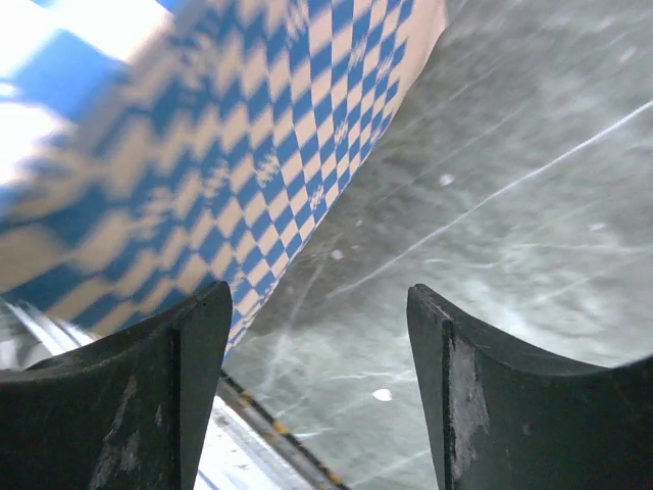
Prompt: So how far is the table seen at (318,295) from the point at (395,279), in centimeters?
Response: 5.9 cm

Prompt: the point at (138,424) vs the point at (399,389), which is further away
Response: The point at (399,389)

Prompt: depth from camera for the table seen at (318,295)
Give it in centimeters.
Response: 30.3 cm

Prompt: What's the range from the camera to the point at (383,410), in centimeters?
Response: 28.8 cm

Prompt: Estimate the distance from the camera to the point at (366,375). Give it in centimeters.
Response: 29.1 cm

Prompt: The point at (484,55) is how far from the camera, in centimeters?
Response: 27.1 cm

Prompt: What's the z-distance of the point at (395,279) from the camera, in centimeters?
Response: 28.7 cm

